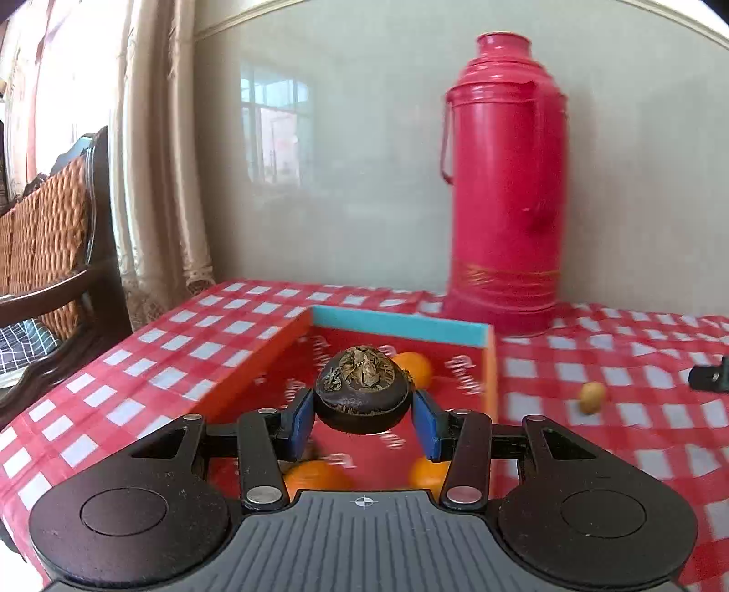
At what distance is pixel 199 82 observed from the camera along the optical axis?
0.515 meters

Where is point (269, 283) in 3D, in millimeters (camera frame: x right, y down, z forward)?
(-160, -52, 563)

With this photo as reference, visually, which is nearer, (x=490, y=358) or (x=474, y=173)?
(x=490, y=358)

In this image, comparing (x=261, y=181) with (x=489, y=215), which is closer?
(x=489, y=215)

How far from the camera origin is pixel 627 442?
0.195 meters

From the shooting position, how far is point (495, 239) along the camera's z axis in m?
0.338

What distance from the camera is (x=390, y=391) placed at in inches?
4.84

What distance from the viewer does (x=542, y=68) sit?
26.6 cm

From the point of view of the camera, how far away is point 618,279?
425 mm

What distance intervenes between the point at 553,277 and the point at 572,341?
7.8 cm

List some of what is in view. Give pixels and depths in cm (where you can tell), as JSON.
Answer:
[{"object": "dark brown round fruit", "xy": [362, 390], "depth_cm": 12.2}, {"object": "tall red thermos", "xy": [501, 182], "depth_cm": 31.0}, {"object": "wicker-backed chair", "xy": [46, 251]}, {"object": "small yellowish fruit", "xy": [592, 397], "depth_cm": 22.8}, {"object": "red box", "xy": [397, 322], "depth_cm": 29.7}]

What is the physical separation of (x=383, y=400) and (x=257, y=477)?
0.205 feet

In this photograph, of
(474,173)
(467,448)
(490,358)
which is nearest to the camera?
(467,448)

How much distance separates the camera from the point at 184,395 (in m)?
0.280

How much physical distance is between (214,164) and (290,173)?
181 millimetres

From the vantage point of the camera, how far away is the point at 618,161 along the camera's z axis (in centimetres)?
36.2

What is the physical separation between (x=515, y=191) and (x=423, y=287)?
255mm

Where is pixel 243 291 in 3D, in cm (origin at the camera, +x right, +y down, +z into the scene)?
(-19.8, -3.8, 53.5)
